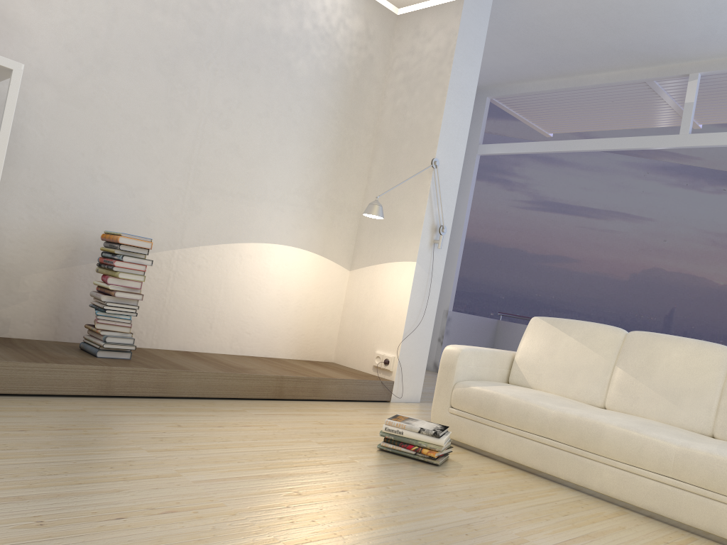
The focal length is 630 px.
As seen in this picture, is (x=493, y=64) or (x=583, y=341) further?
(x=493, y=64)

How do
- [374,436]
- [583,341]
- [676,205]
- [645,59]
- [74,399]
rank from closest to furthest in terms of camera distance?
1. [74,399]
2. [374,436]
3. [583,341]
4. [645,59]
5. [676,205]

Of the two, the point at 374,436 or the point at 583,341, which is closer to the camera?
the point at 374,436

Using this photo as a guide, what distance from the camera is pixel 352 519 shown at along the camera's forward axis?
2152 millimetres

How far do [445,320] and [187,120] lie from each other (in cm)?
448

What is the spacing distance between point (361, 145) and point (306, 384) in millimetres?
2140

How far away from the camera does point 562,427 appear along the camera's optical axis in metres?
3.20

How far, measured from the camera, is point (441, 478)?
2.88 meters

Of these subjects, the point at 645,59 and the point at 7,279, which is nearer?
the point at 7,279

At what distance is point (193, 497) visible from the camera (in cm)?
208

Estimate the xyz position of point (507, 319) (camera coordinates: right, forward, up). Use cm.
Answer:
(251, 1099, -82)

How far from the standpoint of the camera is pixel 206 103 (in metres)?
4.24

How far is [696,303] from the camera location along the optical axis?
35.2ft

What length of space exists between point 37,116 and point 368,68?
2654 mm

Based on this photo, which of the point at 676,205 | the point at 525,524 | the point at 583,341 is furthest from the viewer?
the point at 676,205

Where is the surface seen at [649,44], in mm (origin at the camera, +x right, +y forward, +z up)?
(2699, 5932, 2151)

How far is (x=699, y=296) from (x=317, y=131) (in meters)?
8.55

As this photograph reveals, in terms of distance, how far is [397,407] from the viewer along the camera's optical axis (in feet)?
15.1

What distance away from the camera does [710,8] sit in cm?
513

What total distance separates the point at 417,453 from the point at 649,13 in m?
4.42

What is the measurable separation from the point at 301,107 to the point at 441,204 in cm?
130

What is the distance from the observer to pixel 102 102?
148 inches

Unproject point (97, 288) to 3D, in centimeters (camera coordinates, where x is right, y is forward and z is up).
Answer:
(-153, 362, -9)
